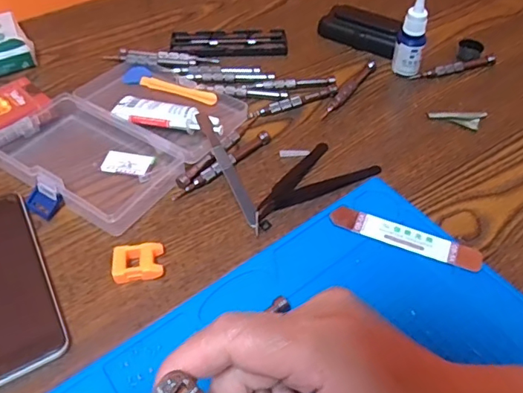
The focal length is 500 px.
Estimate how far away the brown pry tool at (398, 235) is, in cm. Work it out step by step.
Edge pixels: (331, 213), (483, 263)
Physical size across the line of sight: about 12.5 cm
Apparent size = sqrt((483 - 331)^2 + (263 - 213)^2) = 160 px
Distance = focal length * physical size / apparent size = 500 * 12.5 / 160 = 39.1 cm
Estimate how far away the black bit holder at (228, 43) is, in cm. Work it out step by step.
Edge pixels: (170, 45), (287, 42)
Physical size across the line of sight: about 13.2 cm
Apparent size = sqrt((287 - 170)^2 + (45 - 42)^2) = 117 px
Distance = focal length * physical size / apparent size = 500 * 13.2 / 117 = 56.4 cm
